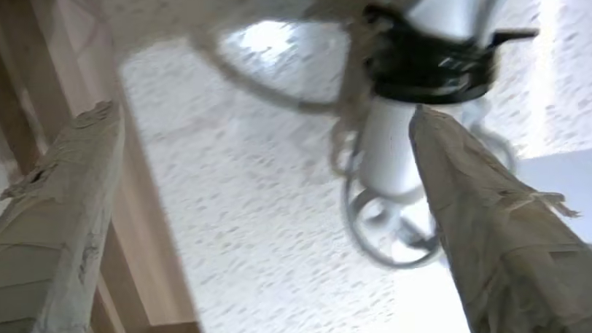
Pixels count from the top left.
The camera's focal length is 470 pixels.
Which is farther away in this picture, the handle at x=390, y=153 or the spot at x=309, y=143? -> the spot at x=309, y=143
Which is farther away in this picture, the spot at x=241, y=16 or the spot at x=474, y=17? -> the spot at x=241, y=16
Which is farther away in this picture, the spot at x=211, y=179 or the spot at x=131, y=17? -> the spot at x=211, y=179
Which is farther away in this picture, the spot at x=386, y=197 or the spot at x=456, y=36? -> the spot at x=386, y=197
Please compute the straight-line distance between the handle at x=390, y=153 and the spot at x=386, y=197. I need it in m. -> 0.020 m
